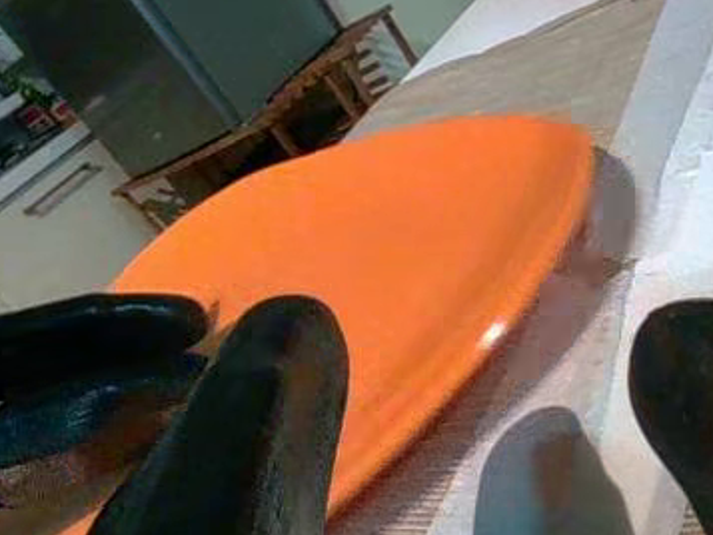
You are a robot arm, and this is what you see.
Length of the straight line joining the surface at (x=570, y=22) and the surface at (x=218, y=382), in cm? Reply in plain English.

Taking depth into account, the surface at (x=570, y=22) and the surface at (x=218, y=382) are 29.0 centimetres apart.

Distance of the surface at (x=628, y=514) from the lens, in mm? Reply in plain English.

The surface at (x=628, y=514) has a depth from the camera of 110 millimetres.

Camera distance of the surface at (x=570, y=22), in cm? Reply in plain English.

In this image, the depth of the surface at (x=570, y=22) is roughly 32.6 centimetres.

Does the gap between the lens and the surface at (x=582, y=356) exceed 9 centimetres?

yes

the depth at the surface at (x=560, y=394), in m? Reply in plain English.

From the viewpoint of this photo, the surface at (x=560, y=394) is 0.140 metres away.

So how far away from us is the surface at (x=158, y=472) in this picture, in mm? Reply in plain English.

The surface at (x=158, y=472) is at a depth of 67 millimetres.

